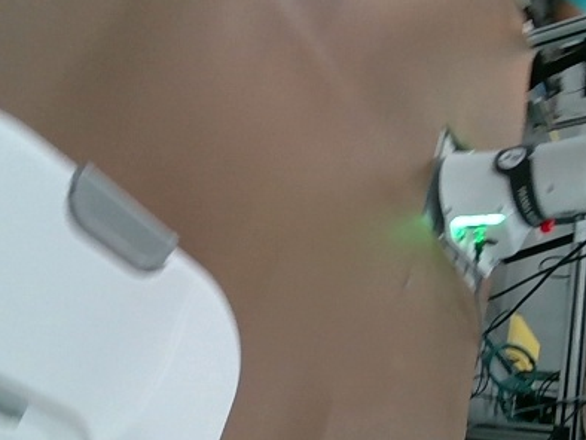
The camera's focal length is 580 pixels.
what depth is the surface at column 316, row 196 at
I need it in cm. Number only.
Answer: 68.0
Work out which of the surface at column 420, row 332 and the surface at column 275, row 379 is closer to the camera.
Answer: surface at column 275, row 379
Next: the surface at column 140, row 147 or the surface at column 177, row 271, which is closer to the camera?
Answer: surface at column 177, row 271
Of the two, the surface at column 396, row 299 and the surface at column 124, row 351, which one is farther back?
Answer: surface at column 396, row 299
